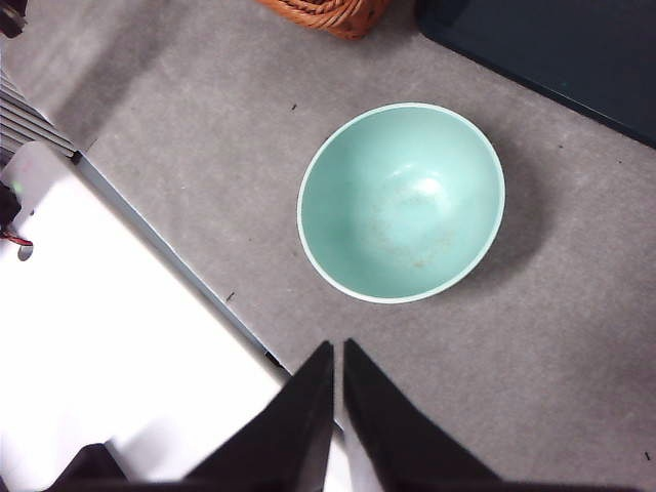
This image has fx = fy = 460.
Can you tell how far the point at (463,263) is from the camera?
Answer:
I'd estimate 253 mm.
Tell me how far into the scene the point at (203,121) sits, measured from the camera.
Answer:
Maybe 398 mm.
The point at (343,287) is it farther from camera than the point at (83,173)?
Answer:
No
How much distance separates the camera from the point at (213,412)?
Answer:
Estimated at 327 mm.
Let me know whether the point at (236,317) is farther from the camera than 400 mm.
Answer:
No
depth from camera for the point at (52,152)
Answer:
449 mm.
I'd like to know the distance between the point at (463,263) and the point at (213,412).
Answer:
About 204 mm, straight-line.
